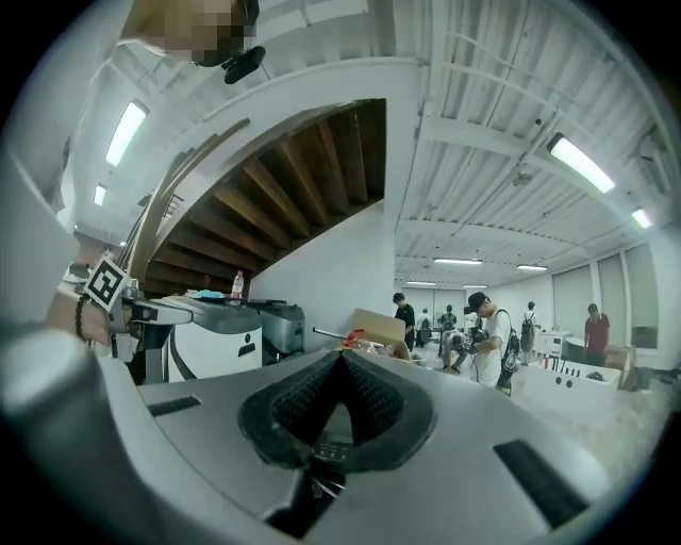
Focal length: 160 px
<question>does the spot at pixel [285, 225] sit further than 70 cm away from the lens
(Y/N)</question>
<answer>Y</answer>
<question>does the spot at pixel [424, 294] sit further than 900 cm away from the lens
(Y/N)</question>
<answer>N</answer>
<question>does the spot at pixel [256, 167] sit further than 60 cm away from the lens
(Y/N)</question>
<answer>Y</answer>
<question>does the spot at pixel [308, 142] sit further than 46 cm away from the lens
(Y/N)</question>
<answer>Y</answer>
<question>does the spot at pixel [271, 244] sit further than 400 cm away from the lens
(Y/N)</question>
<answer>N</answer>
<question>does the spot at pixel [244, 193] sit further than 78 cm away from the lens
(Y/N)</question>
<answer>Y</answer>
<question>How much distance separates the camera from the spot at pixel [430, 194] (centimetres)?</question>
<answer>About 182 cm.</answer>
